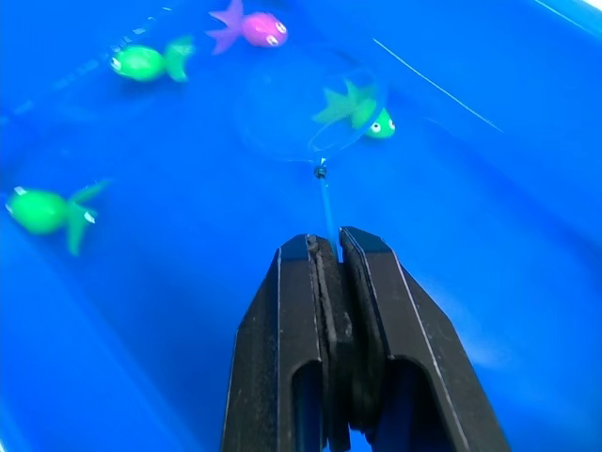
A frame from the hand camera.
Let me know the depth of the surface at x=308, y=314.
approximately 0.061 metres
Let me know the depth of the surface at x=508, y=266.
approximately 0.157 metres
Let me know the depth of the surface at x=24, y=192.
approximately 0.161 metres
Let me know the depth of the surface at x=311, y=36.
approximately 0.192 metres
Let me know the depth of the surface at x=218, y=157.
approximately 0.178 metres
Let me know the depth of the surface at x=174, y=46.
approximately 0.189 metres
